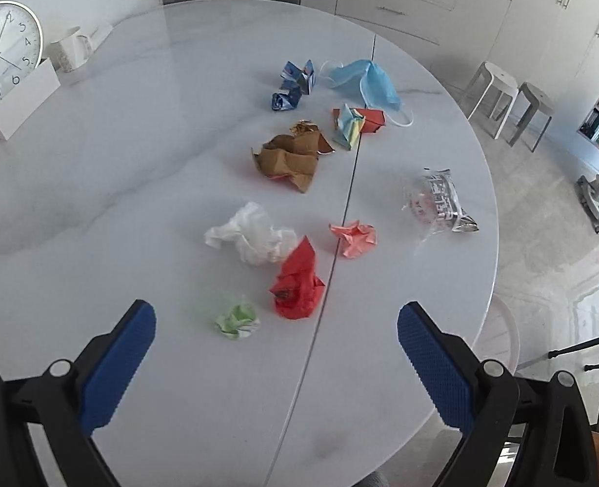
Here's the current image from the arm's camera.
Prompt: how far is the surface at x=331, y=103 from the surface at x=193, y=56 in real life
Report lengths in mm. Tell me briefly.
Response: I get 328 mm.

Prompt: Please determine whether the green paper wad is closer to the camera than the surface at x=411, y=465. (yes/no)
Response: yes

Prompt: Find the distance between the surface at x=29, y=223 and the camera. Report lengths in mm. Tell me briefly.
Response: Somewhere near 307 mm.

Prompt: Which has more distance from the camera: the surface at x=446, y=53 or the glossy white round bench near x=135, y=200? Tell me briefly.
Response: The surface at x=446, y=53 is the farther one.

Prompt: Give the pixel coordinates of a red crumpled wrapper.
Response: x=297, y=286

